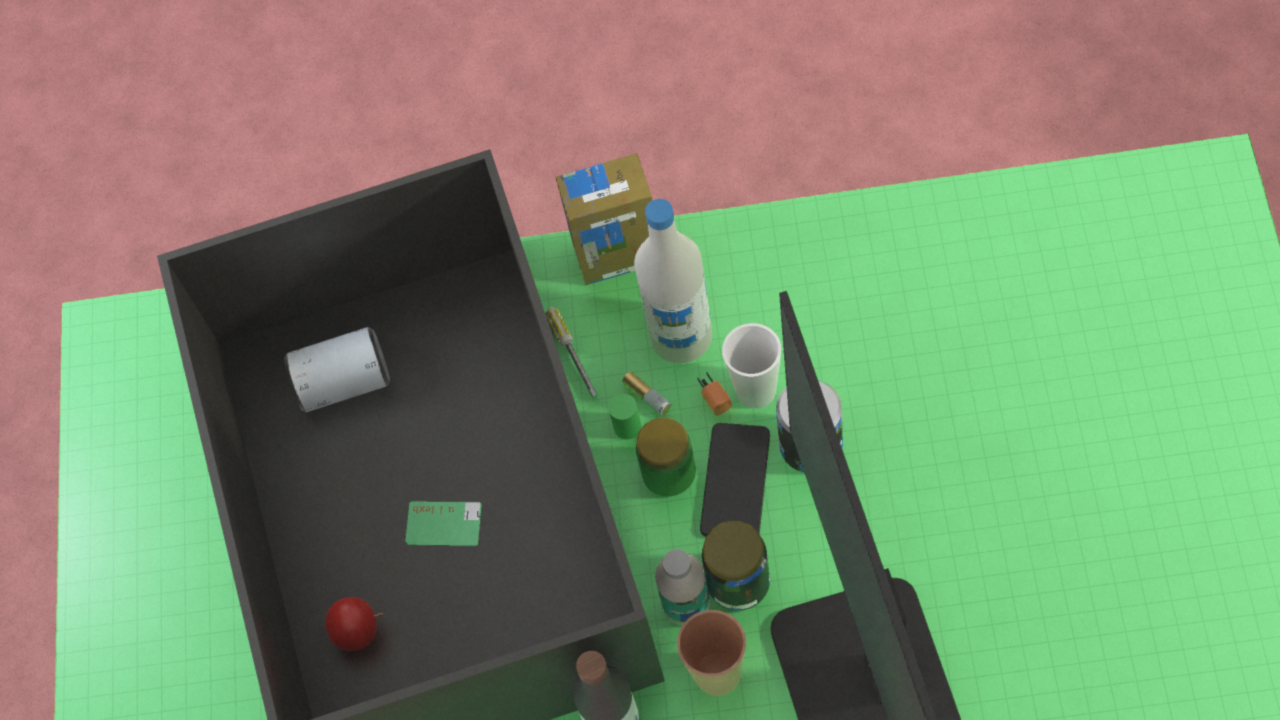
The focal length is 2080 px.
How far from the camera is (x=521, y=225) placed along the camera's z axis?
3373mm

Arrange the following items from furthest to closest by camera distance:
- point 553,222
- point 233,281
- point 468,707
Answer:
point 553,222, point 233,281, point 468,707

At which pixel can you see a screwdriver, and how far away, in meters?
[567, 343], 2.510 meters

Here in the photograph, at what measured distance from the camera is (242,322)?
99.97 inches

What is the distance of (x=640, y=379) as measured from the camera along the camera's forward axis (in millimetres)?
2477

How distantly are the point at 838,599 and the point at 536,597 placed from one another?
0.344m

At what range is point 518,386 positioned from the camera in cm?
250.2

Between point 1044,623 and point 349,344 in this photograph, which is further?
point 349,344

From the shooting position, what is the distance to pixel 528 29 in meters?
3.541

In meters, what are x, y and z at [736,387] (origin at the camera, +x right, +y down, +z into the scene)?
(0.112, 0.032, 2.421)

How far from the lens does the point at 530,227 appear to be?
11.056 feet

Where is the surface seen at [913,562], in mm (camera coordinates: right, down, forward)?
(310, 230, 2360)

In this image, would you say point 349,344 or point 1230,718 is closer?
point 1230,718

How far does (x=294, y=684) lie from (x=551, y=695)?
29.0cm

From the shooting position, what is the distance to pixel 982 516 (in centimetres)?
237.6

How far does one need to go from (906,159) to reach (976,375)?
96.7cm

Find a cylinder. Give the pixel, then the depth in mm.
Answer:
(624, 416), 2411 mm

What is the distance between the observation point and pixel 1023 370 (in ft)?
8.041

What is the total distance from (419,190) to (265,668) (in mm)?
591
